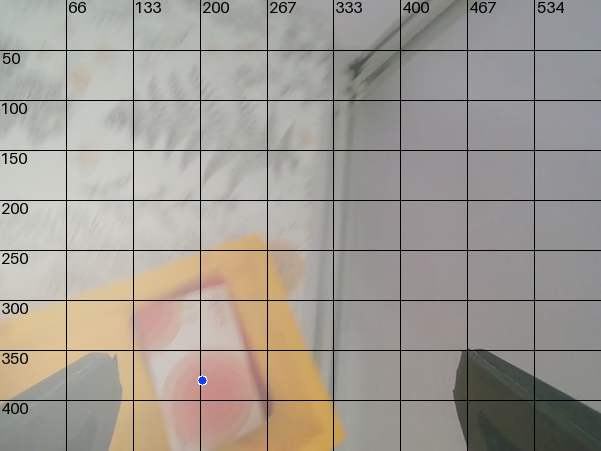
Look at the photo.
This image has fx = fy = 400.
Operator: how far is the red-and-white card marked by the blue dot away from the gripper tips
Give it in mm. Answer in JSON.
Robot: {"estimate_mm": 149}
